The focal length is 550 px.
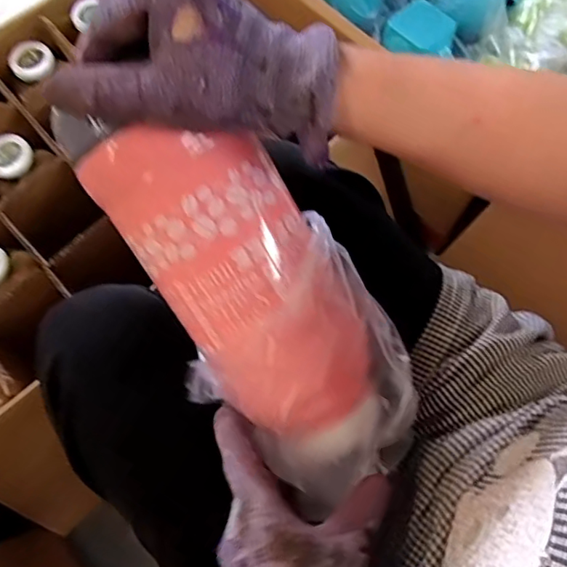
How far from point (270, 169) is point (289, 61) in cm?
7.2

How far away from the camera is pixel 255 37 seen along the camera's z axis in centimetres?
26.5

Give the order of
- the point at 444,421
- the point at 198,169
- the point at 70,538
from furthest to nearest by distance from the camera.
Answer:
the point at 70,538 > the point at 444,421 > the point at 198,169

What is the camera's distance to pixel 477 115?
283 millimetres

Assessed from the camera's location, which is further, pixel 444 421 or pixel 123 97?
pixel 444 421

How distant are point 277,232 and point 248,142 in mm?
55

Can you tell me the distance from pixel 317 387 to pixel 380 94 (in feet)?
0.546

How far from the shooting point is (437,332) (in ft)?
1.327

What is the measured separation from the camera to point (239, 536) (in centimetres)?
29.5

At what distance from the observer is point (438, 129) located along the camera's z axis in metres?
0.283

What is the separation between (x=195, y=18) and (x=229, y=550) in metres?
0.271

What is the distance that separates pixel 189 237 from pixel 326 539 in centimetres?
18.1

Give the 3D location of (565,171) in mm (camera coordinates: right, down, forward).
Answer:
(152, -61, 295)

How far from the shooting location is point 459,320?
41.3 cm

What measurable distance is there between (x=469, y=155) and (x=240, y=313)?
0.501 ft

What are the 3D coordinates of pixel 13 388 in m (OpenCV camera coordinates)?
(-0.285, 0.111, 0.579)

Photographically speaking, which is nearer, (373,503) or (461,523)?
(461,523)

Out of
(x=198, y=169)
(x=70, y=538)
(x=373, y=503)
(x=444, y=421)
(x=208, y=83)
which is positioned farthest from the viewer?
(x=70, y=538)

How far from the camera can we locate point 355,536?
310 mm

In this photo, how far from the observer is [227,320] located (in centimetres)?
31.7

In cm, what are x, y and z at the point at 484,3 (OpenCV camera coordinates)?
(23.1, -32.1, 62.9)

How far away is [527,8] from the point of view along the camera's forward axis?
2.138 feet

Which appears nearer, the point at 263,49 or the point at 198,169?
the point at 263,49
